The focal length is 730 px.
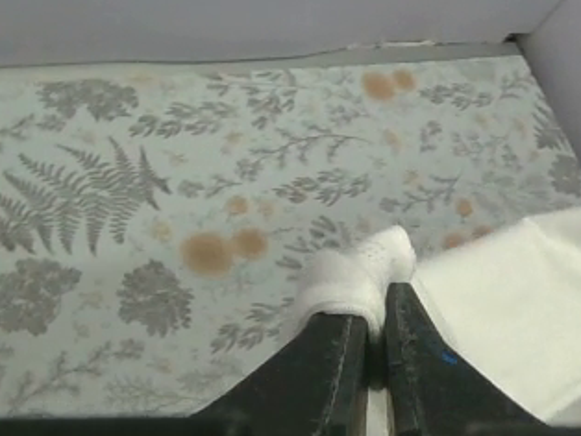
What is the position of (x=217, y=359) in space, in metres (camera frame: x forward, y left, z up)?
(0.585, 0.056, -0.111)

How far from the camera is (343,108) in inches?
29.80

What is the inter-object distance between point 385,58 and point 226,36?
0.654 ft

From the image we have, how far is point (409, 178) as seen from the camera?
0.749 meters

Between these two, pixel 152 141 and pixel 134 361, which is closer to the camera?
pixel 134 361

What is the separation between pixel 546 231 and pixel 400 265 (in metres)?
0.102

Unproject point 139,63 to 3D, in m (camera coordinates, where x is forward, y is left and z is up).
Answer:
(0.690, 0.137, 0.143)

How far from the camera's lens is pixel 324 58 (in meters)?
0.786

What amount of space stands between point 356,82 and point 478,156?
0.162m

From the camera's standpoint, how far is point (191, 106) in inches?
27.04

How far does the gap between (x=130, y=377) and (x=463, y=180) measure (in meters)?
0.409

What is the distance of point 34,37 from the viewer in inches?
24.76

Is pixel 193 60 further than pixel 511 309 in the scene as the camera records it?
Yes

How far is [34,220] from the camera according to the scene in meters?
0.583

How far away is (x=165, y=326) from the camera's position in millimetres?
582

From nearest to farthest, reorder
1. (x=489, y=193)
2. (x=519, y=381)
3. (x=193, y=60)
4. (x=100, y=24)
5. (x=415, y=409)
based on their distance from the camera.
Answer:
(x=415, y=409)
(x=519, y=381)
(x=100, y=24)
(x=193, y=60)
(x=489, y=193)

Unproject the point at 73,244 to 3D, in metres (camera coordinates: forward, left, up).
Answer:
(0.585, 0.166, -0.021)

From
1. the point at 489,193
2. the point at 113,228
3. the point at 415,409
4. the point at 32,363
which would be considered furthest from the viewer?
the point at 489,193

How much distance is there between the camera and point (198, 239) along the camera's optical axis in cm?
62.7

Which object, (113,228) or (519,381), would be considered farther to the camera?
(113,228)

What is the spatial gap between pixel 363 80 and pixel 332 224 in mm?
190

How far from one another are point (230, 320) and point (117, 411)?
112 mm

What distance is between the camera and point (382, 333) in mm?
117
